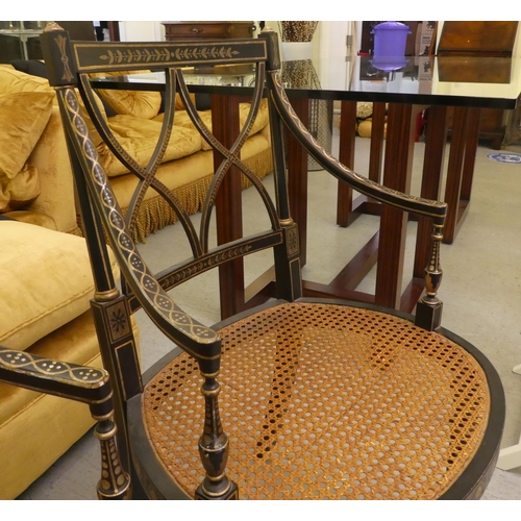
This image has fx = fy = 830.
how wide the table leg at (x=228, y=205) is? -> 0.08 m
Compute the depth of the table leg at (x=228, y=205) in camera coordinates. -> 2.50 m
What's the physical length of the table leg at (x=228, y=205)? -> 0.66 m
